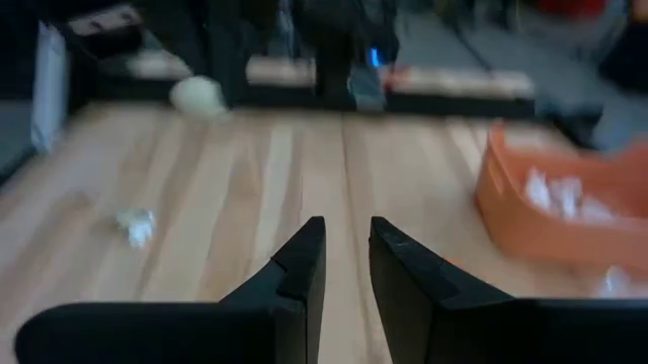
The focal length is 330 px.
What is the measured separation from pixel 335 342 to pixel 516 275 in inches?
7.48

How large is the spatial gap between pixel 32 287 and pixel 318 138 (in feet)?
1.12

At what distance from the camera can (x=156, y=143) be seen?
0.43 m

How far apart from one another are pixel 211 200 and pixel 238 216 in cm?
4.0

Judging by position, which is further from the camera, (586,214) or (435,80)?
(435,80)

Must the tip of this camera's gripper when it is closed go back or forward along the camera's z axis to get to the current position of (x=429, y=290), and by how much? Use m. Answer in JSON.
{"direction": "back", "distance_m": 0.046}

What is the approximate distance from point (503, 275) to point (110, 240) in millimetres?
379

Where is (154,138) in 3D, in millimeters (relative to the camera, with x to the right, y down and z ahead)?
(-224, -58, 440)

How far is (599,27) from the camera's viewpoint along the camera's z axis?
374.2cm

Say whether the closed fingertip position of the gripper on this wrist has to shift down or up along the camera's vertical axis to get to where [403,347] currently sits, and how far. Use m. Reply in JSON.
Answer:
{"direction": "down", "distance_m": 0.020}

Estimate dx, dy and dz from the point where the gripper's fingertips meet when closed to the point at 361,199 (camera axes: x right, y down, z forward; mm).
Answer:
(35, 3, 271)

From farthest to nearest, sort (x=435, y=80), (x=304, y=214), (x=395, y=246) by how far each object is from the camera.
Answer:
(x=435, y=80) → (x=304, y=214) → (x=395, y=246)

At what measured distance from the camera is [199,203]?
357 millimetres

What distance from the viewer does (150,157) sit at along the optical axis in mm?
410

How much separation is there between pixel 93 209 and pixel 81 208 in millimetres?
13

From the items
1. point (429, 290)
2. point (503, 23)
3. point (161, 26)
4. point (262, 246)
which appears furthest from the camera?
point (503, 23)

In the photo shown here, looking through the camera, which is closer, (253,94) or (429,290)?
(429,290)

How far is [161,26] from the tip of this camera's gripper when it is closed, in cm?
15.5

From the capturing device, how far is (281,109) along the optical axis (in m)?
0.51

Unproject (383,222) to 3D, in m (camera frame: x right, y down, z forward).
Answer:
(0.019, 0.013, 0.102)

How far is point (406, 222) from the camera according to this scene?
358 millimetres

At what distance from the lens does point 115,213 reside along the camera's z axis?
1.109 feet

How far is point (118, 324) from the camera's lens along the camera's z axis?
34 millimetres

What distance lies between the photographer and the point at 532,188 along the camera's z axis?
389 mm

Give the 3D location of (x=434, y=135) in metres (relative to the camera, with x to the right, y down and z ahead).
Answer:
(0.169, -0.068, 0.492)

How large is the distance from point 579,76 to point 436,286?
147.63 inches

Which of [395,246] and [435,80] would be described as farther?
[435,80]
